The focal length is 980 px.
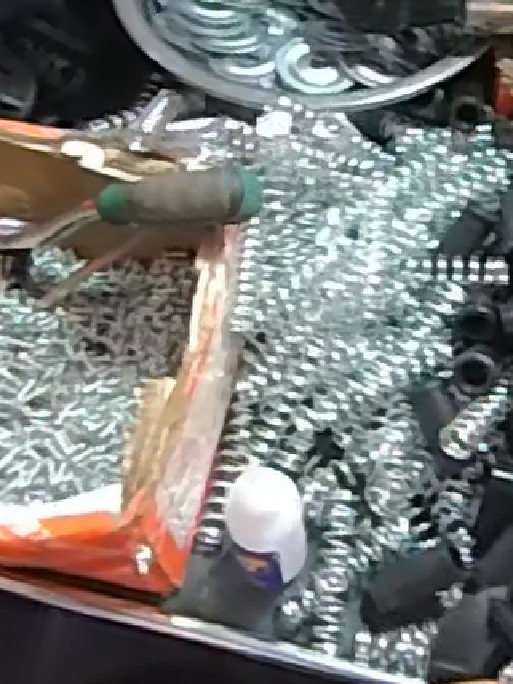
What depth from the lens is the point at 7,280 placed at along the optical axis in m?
0.43

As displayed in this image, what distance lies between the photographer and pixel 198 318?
0.34 m

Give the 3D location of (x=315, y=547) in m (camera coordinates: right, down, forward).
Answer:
(0.022, 0.073, 0.376)

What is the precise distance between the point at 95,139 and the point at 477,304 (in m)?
0.17

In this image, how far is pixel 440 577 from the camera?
35.1 cm

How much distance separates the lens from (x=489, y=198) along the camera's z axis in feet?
1.28

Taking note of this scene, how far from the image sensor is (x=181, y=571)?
0.38 meters

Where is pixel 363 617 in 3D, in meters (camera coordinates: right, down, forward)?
(0.039, 0.095, 0.369)

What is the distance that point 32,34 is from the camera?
0.44 meters

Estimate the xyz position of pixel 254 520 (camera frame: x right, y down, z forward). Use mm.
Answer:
(0, 56, 336)

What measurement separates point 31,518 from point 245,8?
0.25 metres

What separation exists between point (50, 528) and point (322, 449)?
0.12m

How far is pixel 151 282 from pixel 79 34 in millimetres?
131

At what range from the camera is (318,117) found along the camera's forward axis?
1.260ft

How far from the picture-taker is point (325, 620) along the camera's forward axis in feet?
1.20

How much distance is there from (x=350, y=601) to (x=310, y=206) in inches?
5.78

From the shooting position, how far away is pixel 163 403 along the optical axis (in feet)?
1.07
